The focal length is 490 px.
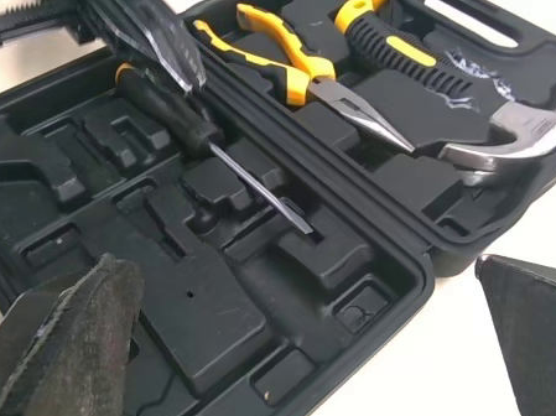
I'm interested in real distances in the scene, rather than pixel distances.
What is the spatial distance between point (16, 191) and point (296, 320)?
0.491ft

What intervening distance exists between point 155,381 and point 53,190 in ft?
0.347

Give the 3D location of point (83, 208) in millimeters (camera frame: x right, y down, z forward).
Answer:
(-91, 1, 226)

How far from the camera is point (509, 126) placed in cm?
25.3

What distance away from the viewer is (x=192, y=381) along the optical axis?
0.562ft

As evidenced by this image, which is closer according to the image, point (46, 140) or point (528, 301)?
point (528, 301)

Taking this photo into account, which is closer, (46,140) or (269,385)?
(269,385)

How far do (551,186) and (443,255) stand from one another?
80 mm

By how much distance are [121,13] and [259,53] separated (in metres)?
0.089

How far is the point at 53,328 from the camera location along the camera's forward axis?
65 mm

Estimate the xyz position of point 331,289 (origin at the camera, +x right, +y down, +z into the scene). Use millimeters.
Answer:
(22, 34, 202)

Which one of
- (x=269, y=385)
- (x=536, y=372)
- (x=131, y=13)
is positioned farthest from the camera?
(x=131, y=13)

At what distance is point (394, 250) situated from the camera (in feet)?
0.677

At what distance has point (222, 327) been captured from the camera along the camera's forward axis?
184 millimetres

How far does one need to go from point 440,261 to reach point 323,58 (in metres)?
0.138

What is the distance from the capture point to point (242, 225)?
0.226 metres

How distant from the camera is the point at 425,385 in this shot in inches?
7.69

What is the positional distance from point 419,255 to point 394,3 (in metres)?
0.201

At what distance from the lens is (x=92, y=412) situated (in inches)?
2.75

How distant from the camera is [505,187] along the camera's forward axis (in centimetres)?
24.2

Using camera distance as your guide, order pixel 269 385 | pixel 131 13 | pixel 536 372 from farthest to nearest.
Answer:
1. pixel 131 13
2. pixel 269 385
3. pixel 536 372

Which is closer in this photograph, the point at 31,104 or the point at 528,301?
the point at 528,301

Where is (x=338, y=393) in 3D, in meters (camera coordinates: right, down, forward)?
(0.025, 0.076, 0.194)
